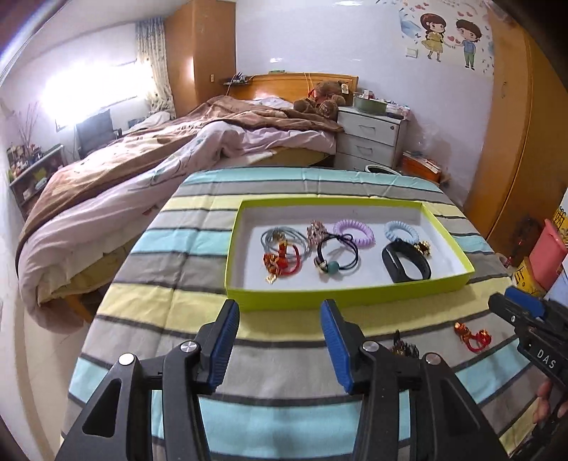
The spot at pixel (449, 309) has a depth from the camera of 18.5 cm.
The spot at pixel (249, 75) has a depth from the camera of 181.1 cm.
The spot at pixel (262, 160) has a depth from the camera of 89.2 cm.
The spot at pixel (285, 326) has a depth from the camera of 18.5 cm.
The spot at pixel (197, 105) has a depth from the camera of 182.0 cm.
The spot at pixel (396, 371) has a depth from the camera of 6.0 cm.
